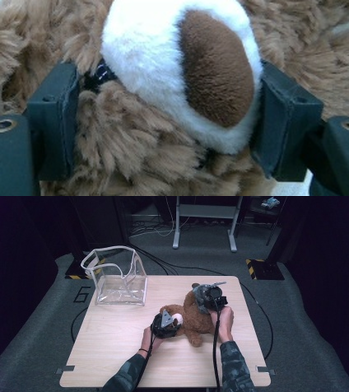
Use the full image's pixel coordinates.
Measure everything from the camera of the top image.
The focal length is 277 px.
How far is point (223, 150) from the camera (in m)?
0.092
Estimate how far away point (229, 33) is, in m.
0.089
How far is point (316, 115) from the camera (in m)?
0.077
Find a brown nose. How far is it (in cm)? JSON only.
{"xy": [215, 67], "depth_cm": 8.5}
